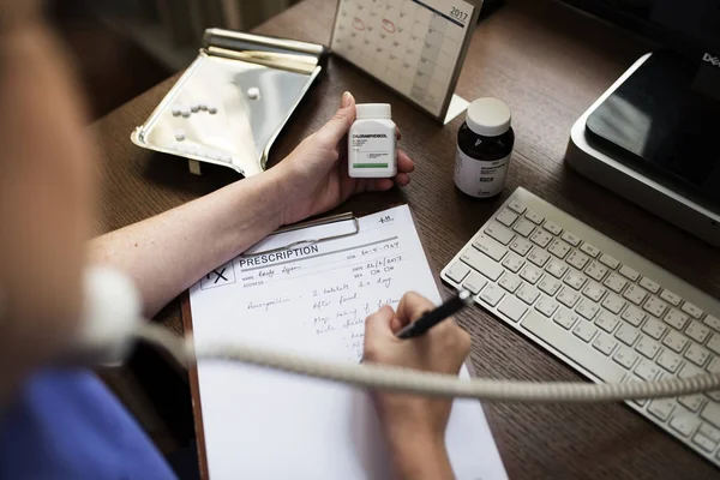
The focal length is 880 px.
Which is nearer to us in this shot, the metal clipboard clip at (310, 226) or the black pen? the black pen
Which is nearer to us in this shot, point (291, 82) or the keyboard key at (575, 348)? the keyboard key at (575, 348)
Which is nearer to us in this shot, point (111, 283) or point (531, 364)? point (111, 283)
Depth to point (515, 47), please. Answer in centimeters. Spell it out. ninety-four centimetres
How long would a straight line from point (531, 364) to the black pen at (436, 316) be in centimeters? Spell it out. eleven centimetres
